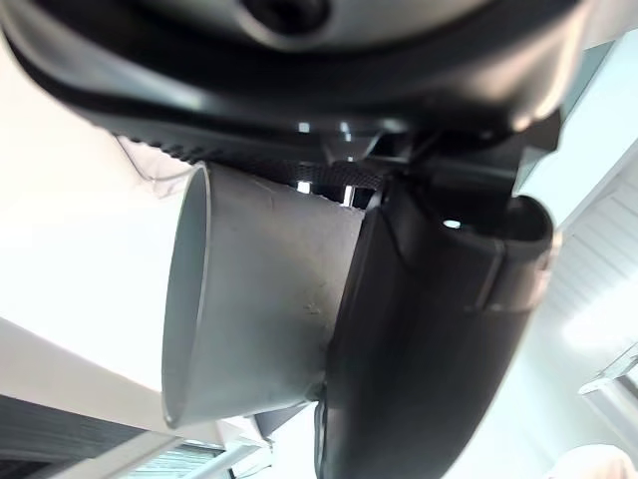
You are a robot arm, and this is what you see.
The estimated depth of point (426, 392) from the camera is 6 cm.
The photo places point (237, 391) at a depth of 9 cm.
Seen from the camera, point (237, 264) lies at a depth of 8 cm.
